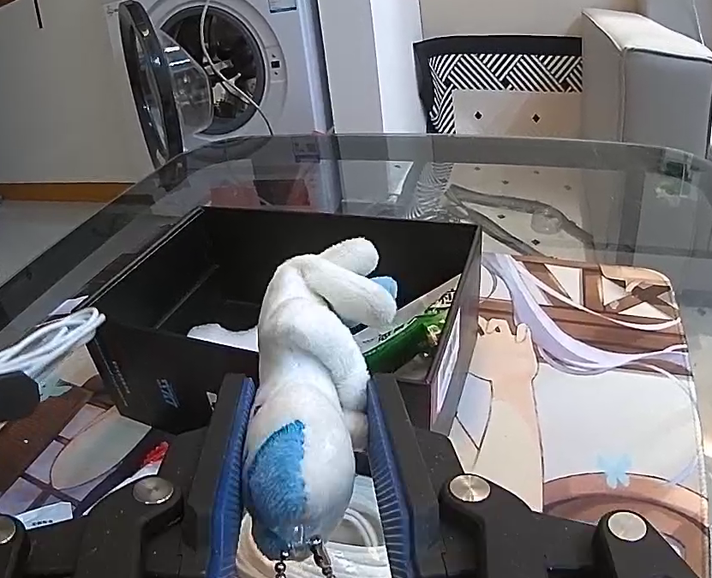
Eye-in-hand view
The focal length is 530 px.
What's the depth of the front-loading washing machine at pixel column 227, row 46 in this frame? Roughly 118.4 cm.
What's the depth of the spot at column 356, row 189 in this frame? Roughly 55.0 cm.
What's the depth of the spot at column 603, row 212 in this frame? Roughly 44.5 cm.
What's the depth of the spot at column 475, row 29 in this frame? Roughly 150.3 cm.
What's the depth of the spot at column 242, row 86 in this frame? Roughly 123.7 cm.
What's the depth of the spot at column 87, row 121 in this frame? Roughly 158.3 cm.
